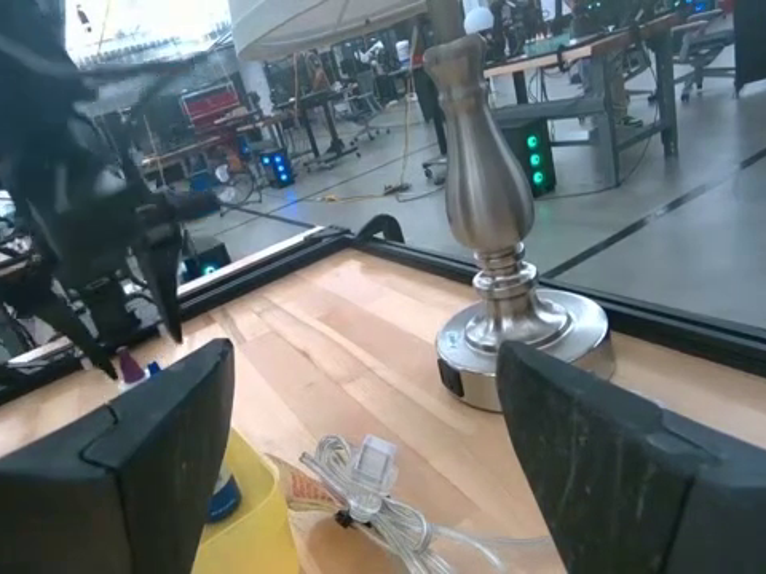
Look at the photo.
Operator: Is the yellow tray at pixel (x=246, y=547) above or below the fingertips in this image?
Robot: Below.
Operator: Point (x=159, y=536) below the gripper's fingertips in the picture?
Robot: Yes.
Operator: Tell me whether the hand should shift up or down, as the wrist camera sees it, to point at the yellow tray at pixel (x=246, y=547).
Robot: Down.
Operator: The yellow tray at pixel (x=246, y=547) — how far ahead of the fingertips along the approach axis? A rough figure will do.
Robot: About 101 millimetres.
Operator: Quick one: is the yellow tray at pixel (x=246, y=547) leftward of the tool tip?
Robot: Yes.
